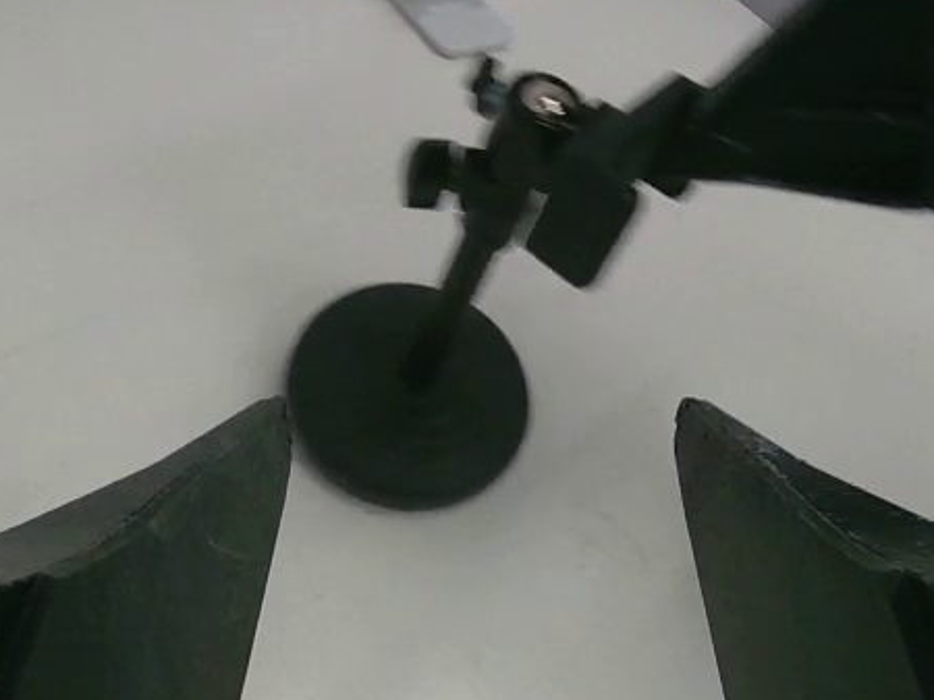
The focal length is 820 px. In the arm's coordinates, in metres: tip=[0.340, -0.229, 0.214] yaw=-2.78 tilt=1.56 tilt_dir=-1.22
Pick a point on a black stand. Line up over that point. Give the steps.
Black stand: at (405, 383)
Going straight down, the gripper lands at: (317, 695)
Offset right in the image ≈ 0.019 m
Offset up in the image ≈ 0.127 m
Image right, in the arm's axes = (cos(yaw), sin(yaw)) = (cos(-2.78), sin(-2.78)) = (-0.935, -0.354)
Image up, in the arm's axes = (-sin(yaw), cos(yaw)) = (0.354, -0.935)
Move = offset right × image right + offset up × image up = 0.019 × (-0.935, -0.354) + 0.127 × (0.354, -0.935) = (0.027, -0.125) m
Target = tip + move = (0.340, -0.229) + (0.027, -0.125) = (0.367, -0.354) m
Length of the move = √(0.027² + (-0.125)²) = 0.128 m
Already lined up (within 0.02 m)? 0.128 ≥ 0.02, so no
